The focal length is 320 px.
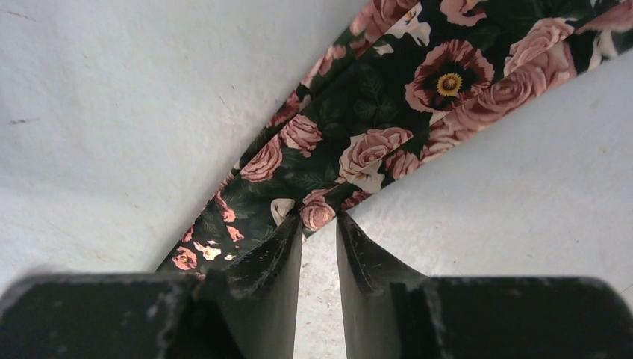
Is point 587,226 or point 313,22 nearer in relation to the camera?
point 313,22

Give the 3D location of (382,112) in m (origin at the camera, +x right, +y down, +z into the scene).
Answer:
(0.021, -0.023, 0.109)

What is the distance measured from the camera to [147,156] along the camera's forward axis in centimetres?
14.4

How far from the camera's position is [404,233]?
15.1 centimetres

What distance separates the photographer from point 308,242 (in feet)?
0.541

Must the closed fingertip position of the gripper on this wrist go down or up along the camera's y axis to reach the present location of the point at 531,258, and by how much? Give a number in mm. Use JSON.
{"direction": "down", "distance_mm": 19}

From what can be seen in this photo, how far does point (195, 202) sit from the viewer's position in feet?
0.519

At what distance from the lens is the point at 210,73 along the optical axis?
11.6 centimetres

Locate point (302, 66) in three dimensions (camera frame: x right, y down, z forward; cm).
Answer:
(-0.6, -3.8, 10.9)

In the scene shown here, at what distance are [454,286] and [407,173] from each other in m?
0.094

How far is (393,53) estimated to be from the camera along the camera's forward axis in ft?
0.319

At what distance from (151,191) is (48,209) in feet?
0.241

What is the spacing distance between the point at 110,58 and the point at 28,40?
1.22 inches

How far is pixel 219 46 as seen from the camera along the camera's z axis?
0.109m

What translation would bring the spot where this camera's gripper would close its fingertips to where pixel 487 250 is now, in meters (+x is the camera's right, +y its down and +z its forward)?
(0.080, 0.015, 0.001)

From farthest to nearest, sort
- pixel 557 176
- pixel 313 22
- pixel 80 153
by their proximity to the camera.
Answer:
pixel 80 153
pixel 557 176
pixel 313 22

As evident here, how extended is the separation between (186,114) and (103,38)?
1.45 inches

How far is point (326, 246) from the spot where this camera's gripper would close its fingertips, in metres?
0.022

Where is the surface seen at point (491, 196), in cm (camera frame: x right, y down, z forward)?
(7.1, 0.7, 13.1)

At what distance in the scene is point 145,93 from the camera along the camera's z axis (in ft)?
0.408

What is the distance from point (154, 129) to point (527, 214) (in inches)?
6.35

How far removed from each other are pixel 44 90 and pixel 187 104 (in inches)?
2.44

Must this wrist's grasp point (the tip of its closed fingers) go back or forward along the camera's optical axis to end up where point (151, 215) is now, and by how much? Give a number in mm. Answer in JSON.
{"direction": "forward", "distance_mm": 20}

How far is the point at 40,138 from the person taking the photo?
0.147 m

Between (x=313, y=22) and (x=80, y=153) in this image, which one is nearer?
(x=313, y=22)

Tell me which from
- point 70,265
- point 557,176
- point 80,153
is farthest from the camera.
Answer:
point 70,265

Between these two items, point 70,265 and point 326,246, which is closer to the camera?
point 326,246
